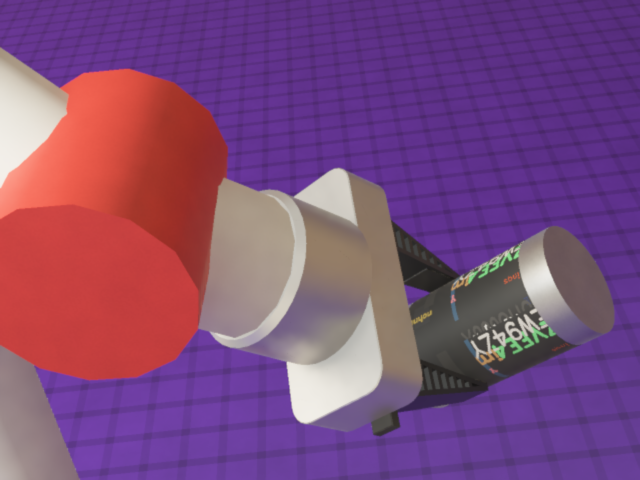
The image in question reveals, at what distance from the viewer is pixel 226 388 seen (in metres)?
0.984

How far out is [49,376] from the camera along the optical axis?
103.0cm

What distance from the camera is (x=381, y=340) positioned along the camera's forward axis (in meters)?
0.400

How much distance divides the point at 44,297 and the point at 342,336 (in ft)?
0.449

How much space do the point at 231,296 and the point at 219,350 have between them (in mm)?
676

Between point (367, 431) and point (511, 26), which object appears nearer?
point (367, 431)

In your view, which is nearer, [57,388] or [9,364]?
[9,364]

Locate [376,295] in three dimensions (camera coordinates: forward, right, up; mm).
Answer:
(414, 26, -25)

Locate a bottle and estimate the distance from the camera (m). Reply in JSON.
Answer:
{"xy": [515, 309], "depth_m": 0.451}

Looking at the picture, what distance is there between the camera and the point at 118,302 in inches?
12.79

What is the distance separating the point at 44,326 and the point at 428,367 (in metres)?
0.194

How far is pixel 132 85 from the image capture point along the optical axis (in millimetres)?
361

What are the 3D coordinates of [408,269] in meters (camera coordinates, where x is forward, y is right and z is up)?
(0.494, 0.048, -0.016)

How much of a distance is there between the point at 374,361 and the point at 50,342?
138 millimetres

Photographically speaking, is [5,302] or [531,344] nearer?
[5,302]

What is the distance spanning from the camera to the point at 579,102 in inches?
53.10

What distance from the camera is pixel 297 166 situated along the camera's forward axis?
1.304 meters

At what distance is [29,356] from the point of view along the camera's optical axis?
0.344 m
